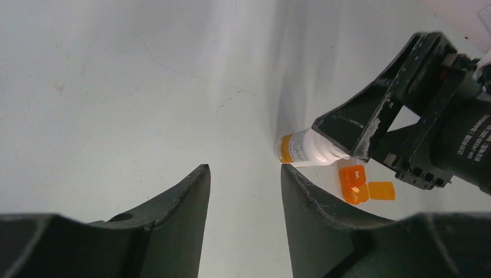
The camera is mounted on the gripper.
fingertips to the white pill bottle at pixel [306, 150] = 17 centimetres
